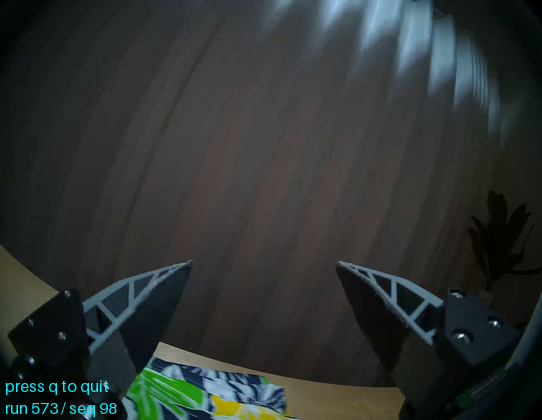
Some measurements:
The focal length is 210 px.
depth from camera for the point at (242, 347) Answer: roughly 35.3 inches
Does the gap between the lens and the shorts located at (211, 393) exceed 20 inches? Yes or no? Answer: no
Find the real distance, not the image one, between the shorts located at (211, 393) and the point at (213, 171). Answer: roughly 28.2 inches
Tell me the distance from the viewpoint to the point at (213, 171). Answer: roughly 32.2 inches
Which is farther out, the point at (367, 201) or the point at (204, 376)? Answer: the point at (367, 201)
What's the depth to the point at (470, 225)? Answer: roughly 38.6 inches
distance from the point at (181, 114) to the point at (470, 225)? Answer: roughly 62.2 inches
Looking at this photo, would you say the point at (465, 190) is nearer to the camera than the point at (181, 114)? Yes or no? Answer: no
